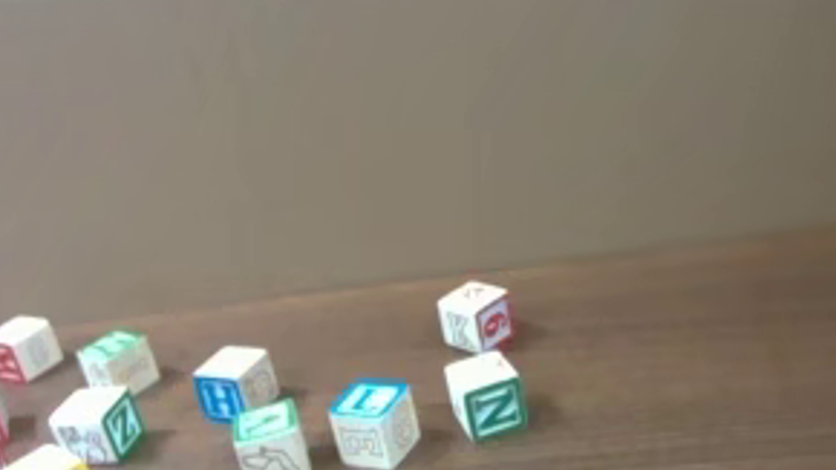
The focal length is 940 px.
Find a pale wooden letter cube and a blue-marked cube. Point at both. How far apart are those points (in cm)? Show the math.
Pale wooden letter cube: pixel (266, 433), depth ≈ 43.9 cm
Blue-marked cube: pixel (376, 408), depth ≈ 44.0 cm
Difference in the image plane ≈ 5.3 cm
Depth difference = 44.0 − 43.9 = 0.1 cm
Straight-line distance = √(difference in the image plane² + depth difference²) = √(5.3² + 0.1²) = 5.3 cm
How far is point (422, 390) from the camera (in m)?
0.507
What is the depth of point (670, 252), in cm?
62.6
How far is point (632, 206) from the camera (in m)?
0.627
